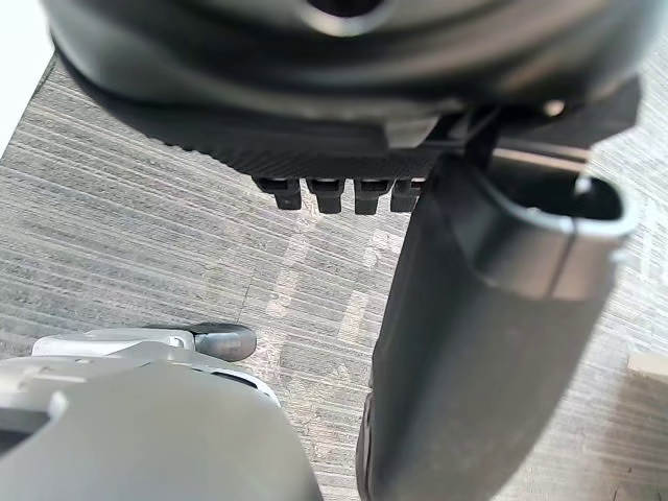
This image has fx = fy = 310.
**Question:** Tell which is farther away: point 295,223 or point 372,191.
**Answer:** point 295,223

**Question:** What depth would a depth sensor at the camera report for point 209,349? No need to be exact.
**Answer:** 491 millimetres

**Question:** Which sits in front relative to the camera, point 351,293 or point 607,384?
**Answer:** point 351,293

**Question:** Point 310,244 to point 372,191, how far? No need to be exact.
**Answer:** 503 millimetres

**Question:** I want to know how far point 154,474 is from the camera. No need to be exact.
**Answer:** 72 millimetres

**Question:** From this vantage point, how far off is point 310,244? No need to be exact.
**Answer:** 605 millimetres

